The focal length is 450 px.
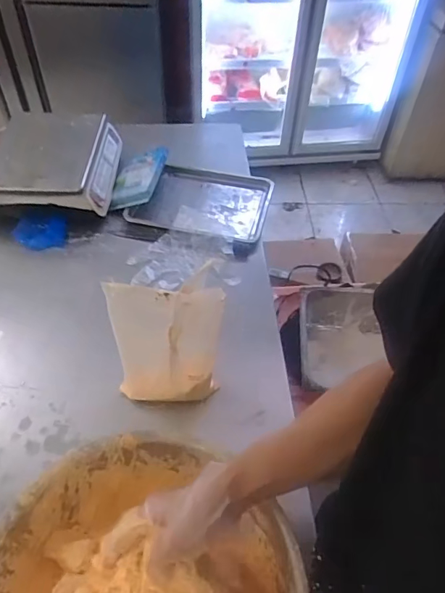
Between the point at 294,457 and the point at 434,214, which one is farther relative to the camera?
the point at 434,214

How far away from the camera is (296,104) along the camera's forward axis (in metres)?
2.005

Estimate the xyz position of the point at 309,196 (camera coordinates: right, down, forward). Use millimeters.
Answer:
(441, -504, 2272)

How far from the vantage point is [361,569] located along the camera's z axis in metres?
0.430

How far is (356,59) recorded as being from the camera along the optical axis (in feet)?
6.241

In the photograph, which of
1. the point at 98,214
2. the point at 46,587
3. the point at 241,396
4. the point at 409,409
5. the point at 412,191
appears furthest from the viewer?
the point at 412,191

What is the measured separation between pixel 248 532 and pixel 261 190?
77.0cm

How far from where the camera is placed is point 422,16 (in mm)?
1540

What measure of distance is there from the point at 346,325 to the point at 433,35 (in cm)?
116.3

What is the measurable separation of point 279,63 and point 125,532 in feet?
6.498

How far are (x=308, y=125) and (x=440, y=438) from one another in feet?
6.542

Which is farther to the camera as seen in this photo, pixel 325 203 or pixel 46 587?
pixel 325 203

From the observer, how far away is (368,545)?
1.434ft

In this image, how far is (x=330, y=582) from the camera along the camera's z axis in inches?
16.90

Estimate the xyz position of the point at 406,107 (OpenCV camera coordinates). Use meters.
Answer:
(0.813, -0.836, 1.991)

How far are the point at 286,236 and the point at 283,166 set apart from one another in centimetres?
36.4

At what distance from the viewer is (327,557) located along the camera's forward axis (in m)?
0.438

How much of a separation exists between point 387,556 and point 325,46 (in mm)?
1816

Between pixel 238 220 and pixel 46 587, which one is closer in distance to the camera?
pixel 46 587

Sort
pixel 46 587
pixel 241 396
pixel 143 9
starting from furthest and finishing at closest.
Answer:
pixel 143 9 → pixel 241 396 → pixel 46 587

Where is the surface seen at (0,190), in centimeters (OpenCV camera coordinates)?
(-47.1, -22.5, 95.3)

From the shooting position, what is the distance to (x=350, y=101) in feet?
6.964

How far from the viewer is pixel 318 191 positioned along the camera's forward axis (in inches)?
89.89
